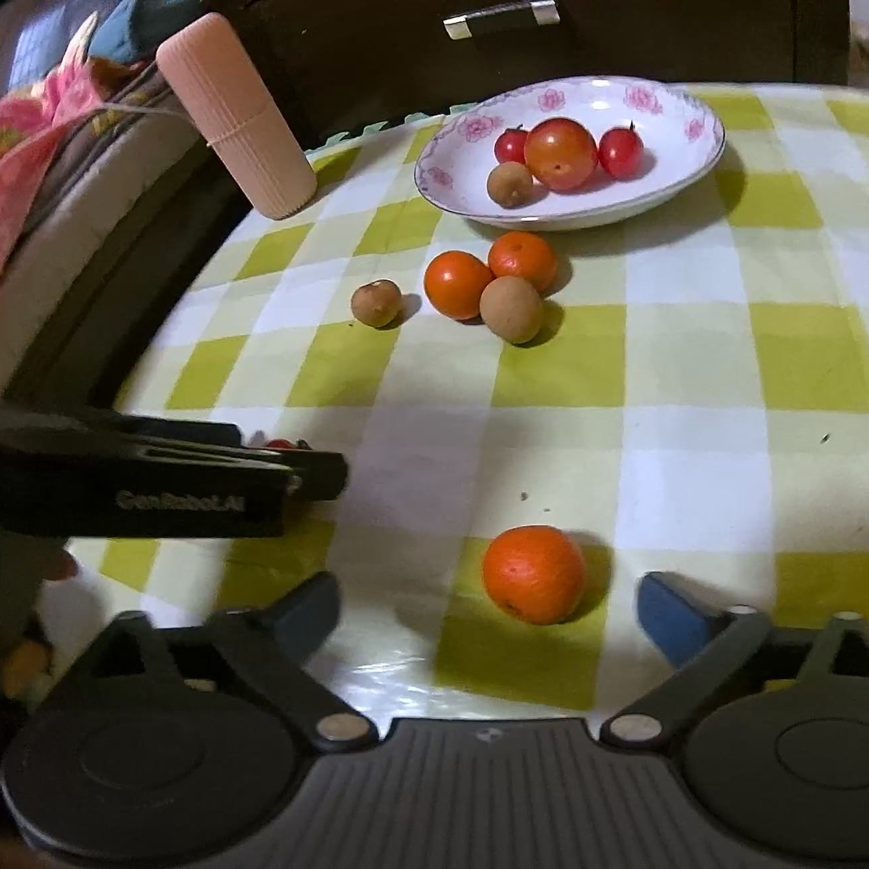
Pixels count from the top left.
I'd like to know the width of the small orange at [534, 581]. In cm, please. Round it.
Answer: 3
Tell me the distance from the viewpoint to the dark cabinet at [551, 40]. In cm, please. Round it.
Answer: 28
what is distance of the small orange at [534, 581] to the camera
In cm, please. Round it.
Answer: 14
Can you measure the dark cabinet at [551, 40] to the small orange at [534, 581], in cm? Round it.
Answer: 39
